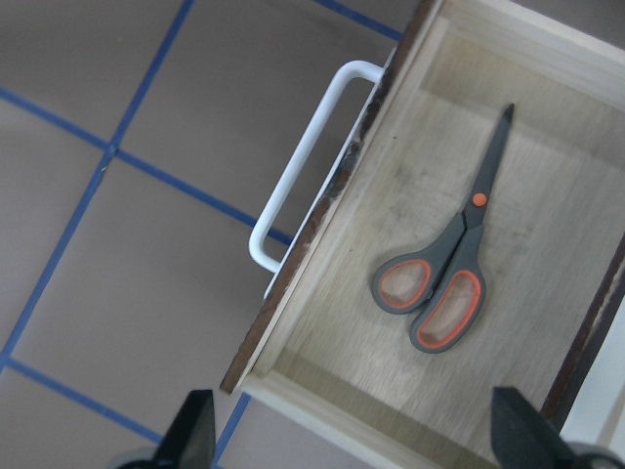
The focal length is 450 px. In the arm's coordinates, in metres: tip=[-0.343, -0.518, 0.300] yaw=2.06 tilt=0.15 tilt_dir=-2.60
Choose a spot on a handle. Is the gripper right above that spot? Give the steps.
Handle: at (452, 310)
Going straight down, the gripper lands at: (333, 320)
Gap right in the image: about 0.090 m
Gap up in the image: about 0.009 m
Image right, in the arm's axes = (cos(yaw), sin(yaw)) = (cos(2.06), sin(2.06)) = (-0.470, 0.883)
Image up, in the arm's axes = (-sin(yaw), cos(yaw)) = (-0.883, -0.470)
Move = gap right * image right + gap up * image up = 0.090 * (-0.470, 0.883) + 0.009 * (-0.883, -0.470) = (-0.050, 0.075) m
Goal = tip + move = (-0.343, -0.518) + (-0.050, 0.075) = (-0.393, -0.443) m
Distance to move = sqrt((-0.050)^2 + 0.075^2) = 0.090 m
Lined up (within 0.02 m)? 0.090 >= 0.02, so no
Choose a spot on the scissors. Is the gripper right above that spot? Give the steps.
Scissors: at (439, 276)
Going straight down, the gripper lands at: (333, 320)
Gap right in the image: about 0.081 m
Gap up in the image: about 0.034 m
Image right, in the arm's axes = (cos(yaw), sin(yaw)) = (cos(2.06), sin(2.06)) = (-0.470, 0.883)
Image up, in the arm's axes = (-sin(yaw), cos(yaw)) = (-0.883, -0.470)
Move = gap right * image right + gap up * image up = 0.081 * (-0.470, 0.883) + 0.034 * (-0.883, -0.470) = (-0.068, 0.056) m
Goal = tip + move = (-0.343, -0.518) + (-0.068, 0.056) = (-0.411, -0.462) m
Distance to move = sqrt((-0.068)^2 + 0.056^2) = 0.088 m
Lined up (within 0.02 m)? 0.088 >= 0.02, so no
